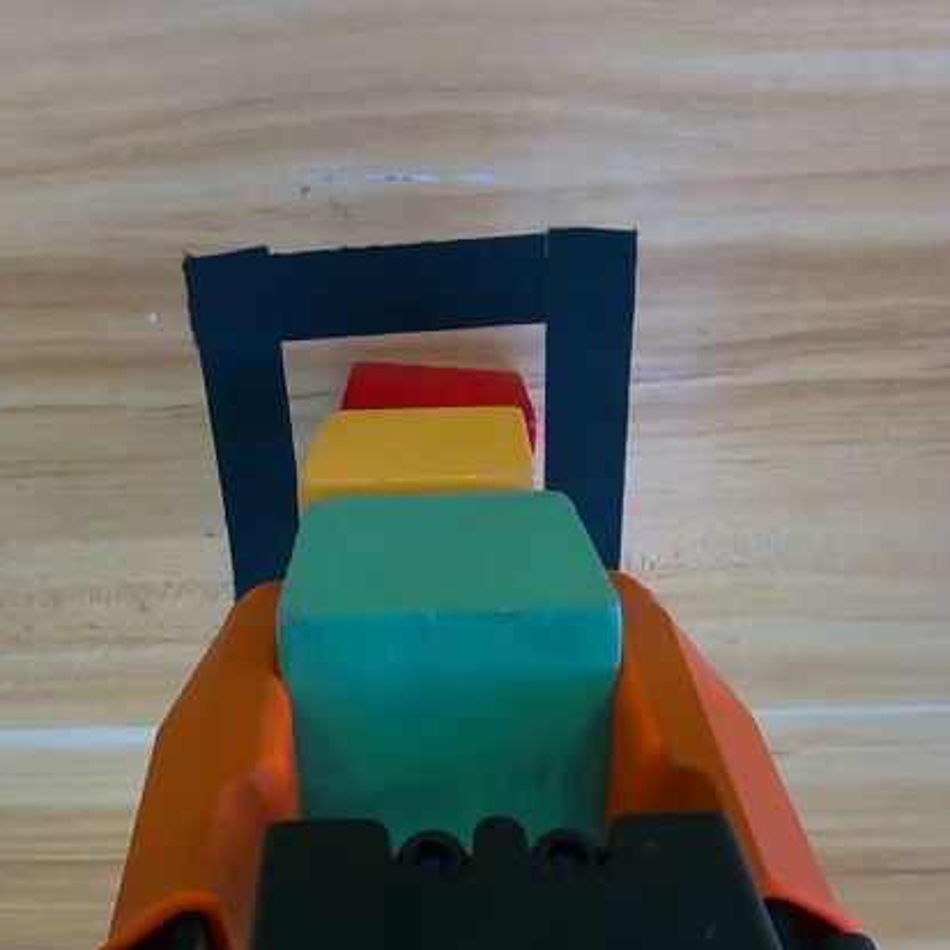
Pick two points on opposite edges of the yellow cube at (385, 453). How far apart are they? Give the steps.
True size: about 3.9 cm
Endpoints: (307, 461), (527, 441)
Size in pixels = sqrt((527 - 307)^2 + (461 - 441)^2) = 221 px
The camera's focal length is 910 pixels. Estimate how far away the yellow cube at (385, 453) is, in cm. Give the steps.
Depth = focal length * true size / size in pixels = 910 * 3.9 / 221 = 16.1 cm
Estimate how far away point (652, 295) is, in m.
0.206
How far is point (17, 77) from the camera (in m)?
0.193
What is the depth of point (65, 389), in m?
0.222
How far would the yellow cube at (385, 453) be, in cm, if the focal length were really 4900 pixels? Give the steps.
Depth = focal length * true size / size in pixels = 4900 * 3.9 / 221 = 86.5 cm
